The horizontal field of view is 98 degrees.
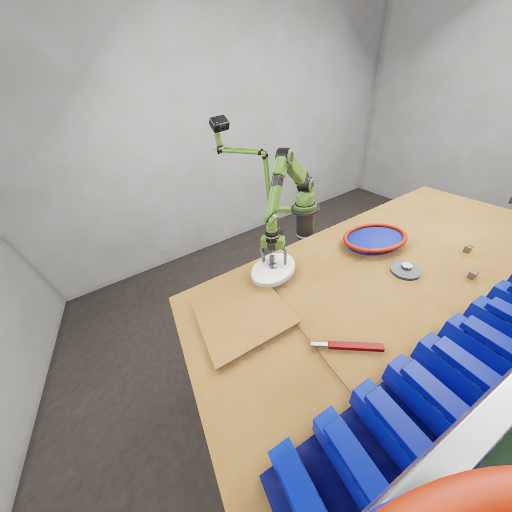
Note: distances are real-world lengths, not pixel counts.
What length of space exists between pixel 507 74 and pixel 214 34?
95.81 inches

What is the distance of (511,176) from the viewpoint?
6.644ft

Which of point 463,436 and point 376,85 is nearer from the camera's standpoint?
point 463,436

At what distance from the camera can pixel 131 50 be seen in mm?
1665

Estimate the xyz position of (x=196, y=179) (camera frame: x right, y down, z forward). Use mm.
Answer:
(-632, -812, 2356)

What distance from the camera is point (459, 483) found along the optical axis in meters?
0.107

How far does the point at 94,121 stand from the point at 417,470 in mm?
2460

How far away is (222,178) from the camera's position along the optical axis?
2480 millimetres

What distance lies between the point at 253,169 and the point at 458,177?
221.4 centimetres

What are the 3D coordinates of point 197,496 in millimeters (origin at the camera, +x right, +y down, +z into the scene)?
(-292, 1201, 1108)

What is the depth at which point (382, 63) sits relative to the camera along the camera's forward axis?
8.531 ft

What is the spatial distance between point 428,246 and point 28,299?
2.925 m

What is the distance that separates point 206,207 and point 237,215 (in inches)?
16.53

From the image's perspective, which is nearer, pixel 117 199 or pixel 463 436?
pixel 463 436

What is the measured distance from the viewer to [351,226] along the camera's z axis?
1.359m

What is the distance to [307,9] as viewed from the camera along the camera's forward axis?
2044 mm

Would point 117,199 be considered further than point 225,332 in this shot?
Yes

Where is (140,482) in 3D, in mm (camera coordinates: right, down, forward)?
(-613, 1201, 1177)

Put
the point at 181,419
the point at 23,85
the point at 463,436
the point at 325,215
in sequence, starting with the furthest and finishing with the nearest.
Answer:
the point at 325,215
the point at 23,85
the point at 181,419
the point at 463,436

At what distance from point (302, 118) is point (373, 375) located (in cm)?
270.5

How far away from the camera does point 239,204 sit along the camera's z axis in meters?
2.744

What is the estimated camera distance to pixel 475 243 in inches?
42.89

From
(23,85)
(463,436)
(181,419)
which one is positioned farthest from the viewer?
(23,85)
